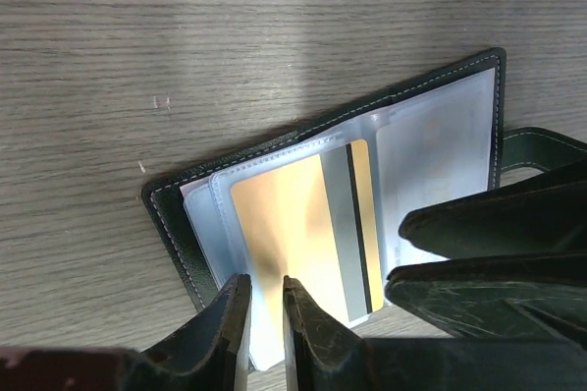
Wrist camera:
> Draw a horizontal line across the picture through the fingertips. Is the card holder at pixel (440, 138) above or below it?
The card holder at pixel (440, 138) appears above the fingertips in the picture.
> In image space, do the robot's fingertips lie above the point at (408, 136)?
No.
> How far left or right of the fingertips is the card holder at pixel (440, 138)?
It's 73 millimetres to the right.
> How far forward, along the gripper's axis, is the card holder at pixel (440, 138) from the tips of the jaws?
Estimated 52 millimetres.
